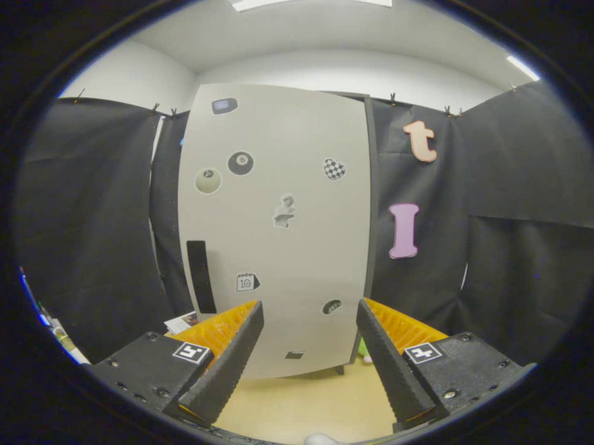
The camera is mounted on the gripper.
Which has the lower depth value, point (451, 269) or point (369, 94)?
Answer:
point (369, 94)
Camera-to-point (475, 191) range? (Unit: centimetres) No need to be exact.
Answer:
75
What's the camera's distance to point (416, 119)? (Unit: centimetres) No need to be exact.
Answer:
86
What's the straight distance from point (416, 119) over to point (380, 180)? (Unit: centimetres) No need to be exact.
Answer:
51
